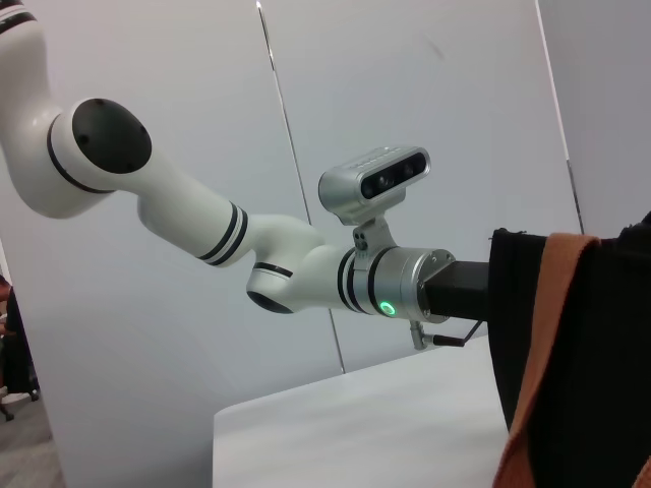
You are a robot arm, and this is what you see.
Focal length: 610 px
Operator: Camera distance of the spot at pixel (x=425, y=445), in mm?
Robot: 570 millimeters
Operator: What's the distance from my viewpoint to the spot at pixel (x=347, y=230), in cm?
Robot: 88.5 centimeters
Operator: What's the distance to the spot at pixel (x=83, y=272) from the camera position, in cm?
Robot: 81.5 centimeters
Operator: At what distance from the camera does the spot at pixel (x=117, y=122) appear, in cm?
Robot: 46.7 centimeters
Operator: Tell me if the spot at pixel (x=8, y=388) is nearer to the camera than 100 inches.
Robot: no
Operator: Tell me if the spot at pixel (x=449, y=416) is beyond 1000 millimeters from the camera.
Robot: no
